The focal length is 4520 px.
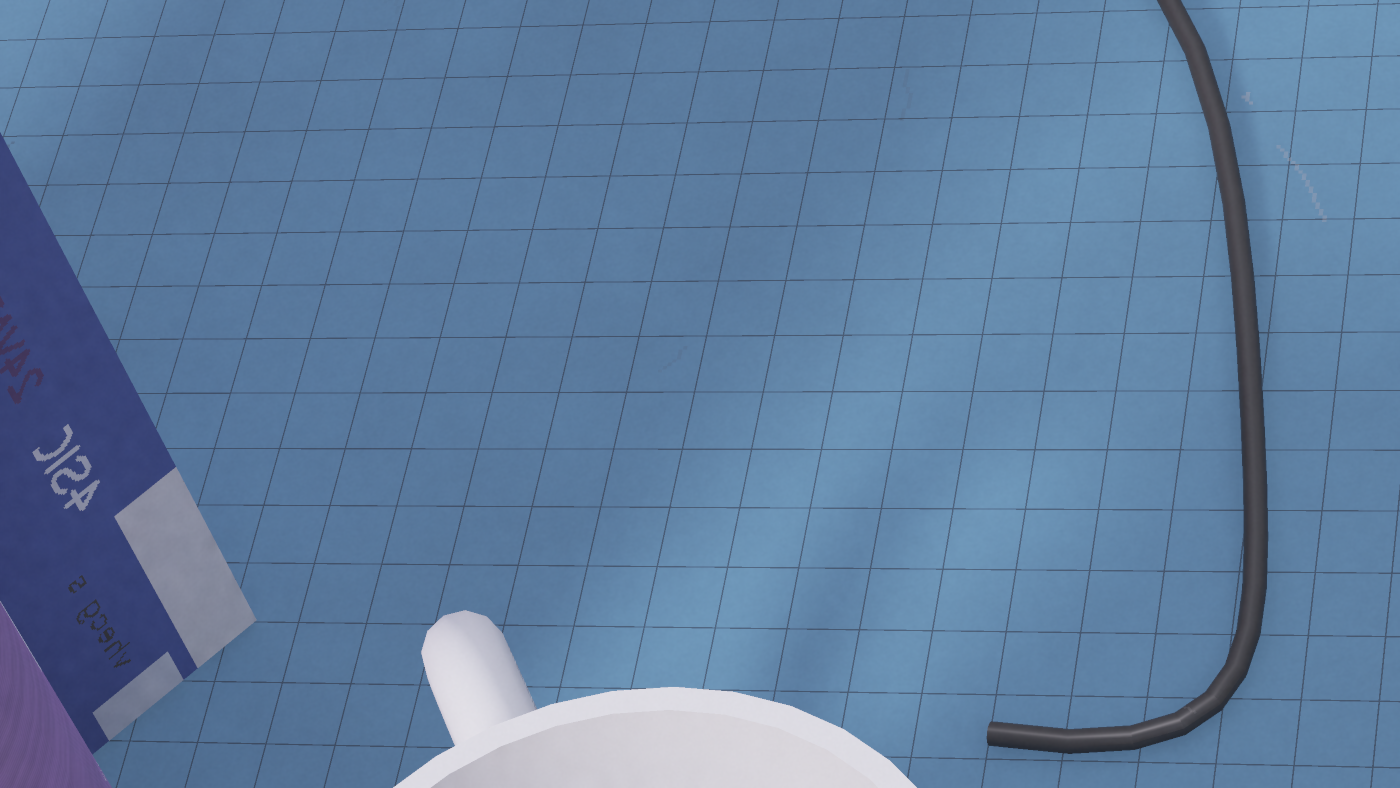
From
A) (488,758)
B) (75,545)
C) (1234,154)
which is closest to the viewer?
(488,758)

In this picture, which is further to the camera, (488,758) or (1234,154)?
(1234,154)

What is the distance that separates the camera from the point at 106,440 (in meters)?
0.572

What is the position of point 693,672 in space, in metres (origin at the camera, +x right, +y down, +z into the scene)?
(-0.001, 0.036, 0.588)

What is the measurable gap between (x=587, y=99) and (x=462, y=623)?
0.154 metres

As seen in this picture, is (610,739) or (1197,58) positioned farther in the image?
(1197,58)

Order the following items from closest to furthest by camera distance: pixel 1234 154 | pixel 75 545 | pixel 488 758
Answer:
pixel 488 758 < pixel 75 545 < pixel 1234 154

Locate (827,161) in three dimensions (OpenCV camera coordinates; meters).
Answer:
(0.018, -0.033, 0.638)

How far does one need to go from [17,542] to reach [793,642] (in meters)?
0.101

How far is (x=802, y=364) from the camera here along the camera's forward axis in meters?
0.616

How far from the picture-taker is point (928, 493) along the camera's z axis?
0.597 metres

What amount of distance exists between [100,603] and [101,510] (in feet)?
0.050

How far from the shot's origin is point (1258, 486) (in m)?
0.582

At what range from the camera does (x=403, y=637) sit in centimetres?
60.3

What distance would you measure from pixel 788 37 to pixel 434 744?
0.126 metres

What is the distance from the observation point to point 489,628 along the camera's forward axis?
519mm

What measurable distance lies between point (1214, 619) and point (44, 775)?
0.152m

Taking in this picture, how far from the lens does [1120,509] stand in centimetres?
58.9

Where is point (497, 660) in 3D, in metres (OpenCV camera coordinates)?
(-0.023, 0.030, 0.512)

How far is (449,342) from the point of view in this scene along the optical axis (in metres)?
0.633

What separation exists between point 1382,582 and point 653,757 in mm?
120

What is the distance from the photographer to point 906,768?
1.875 feet
